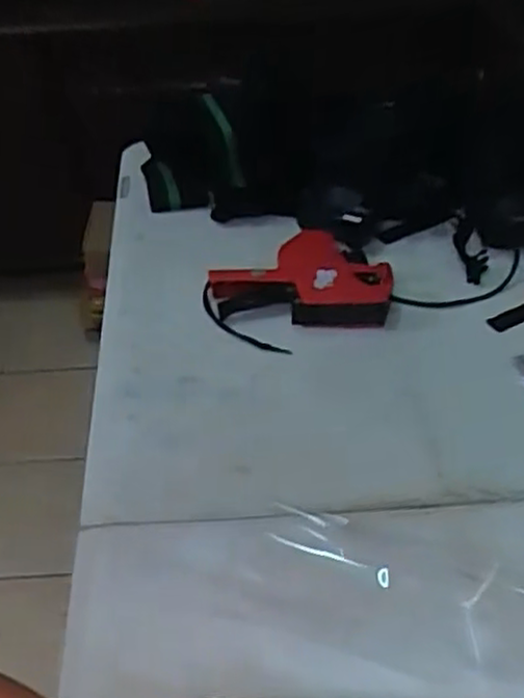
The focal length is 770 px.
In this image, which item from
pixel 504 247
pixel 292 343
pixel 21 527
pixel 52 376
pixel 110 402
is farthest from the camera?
pixel 52 376

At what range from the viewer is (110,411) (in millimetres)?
784

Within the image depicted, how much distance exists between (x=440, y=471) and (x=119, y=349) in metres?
0.390

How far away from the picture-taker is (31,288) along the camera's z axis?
6.977 feet

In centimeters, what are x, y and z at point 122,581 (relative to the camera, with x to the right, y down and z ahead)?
(-11.8, 19.6, 63.6)

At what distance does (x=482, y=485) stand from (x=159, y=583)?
31.1 cm

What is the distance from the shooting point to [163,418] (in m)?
0.787

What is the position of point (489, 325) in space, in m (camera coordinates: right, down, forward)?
(0.262, -0.026, 0.890)

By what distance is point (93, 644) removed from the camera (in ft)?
1.947

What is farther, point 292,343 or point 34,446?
point 34,446

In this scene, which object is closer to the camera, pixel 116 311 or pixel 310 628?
pixel 310 628

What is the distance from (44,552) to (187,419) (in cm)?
85.8

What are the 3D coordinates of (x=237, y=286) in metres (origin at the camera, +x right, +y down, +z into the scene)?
(-0.029, -0.074, 0.919)

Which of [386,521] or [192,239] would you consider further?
[192,239]

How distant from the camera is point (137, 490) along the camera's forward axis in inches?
27.92

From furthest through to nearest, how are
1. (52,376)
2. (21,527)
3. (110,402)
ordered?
1. (52,376)
2. (21,527)
3. (110,402)

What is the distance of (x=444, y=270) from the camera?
3.169ft

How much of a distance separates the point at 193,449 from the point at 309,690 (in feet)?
0.884

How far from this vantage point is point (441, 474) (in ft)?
2.371

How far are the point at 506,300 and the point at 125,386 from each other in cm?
46.4

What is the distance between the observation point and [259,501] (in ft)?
2.292

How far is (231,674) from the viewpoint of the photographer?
57.0cm

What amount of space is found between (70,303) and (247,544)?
5.127 ft
